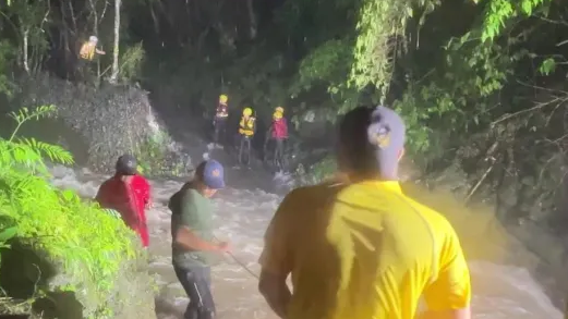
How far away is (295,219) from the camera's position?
2.54 meters

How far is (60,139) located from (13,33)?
11.9ft

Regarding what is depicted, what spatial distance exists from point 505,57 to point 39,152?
301 inches

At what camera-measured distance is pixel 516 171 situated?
1012cm

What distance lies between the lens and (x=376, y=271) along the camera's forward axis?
2.37 m

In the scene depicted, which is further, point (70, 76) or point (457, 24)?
point (70, 76)

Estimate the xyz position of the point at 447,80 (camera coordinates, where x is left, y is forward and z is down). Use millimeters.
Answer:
(-2876, 11575, -1404)

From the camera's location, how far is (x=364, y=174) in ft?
8.18

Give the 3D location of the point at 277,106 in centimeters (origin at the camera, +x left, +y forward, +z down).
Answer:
(21, 1779, -150)

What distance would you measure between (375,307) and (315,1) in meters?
16.1

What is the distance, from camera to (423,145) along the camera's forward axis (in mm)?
11517

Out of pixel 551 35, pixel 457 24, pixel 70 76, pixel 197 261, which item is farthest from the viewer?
pixel 70 76

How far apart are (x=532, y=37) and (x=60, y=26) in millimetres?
12147

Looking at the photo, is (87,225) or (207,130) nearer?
(87,225)

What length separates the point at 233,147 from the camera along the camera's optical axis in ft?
60.6

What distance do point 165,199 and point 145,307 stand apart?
339 inches

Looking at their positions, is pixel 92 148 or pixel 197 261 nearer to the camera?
pixel 197 261

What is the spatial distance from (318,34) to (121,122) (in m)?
5.89

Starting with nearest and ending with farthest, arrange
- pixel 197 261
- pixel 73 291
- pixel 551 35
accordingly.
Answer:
pixel 73 291 → pixel 197 261 → pixel 551 35

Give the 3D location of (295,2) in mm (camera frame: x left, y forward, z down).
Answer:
(-310, 18136, -4449)

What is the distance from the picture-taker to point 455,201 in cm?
1090

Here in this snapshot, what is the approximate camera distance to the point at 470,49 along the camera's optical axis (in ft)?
34.5

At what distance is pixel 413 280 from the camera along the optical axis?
7.85 ft
